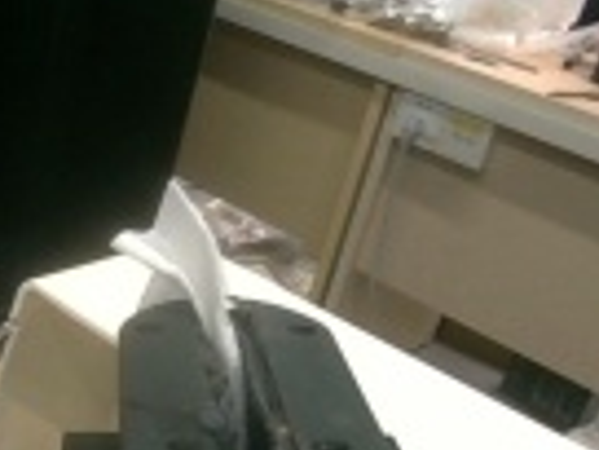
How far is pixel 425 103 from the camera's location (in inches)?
64.02

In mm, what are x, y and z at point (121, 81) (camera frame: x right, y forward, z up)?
(-275, 1464, 218)

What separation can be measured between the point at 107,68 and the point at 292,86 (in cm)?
42.1

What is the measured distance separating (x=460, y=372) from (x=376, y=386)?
1.997m

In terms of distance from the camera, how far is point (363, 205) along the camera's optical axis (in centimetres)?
173.2

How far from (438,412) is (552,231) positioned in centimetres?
138.3

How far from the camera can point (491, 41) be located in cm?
174.1

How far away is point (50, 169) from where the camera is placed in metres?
1.451

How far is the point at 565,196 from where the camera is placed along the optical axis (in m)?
1.548

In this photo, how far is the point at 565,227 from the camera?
5.111 feet

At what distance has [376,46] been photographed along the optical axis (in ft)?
5.392

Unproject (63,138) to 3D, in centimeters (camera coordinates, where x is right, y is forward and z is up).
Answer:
(-36.1, 144.3, 13.2)

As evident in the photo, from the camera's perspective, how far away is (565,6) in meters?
1.856

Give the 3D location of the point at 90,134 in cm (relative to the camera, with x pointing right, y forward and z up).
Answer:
(-32.6, 147.3, 14.1)

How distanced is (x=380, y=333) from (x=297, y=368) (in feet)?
6.336

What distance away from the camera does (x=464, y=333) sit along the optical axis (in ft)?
7.385
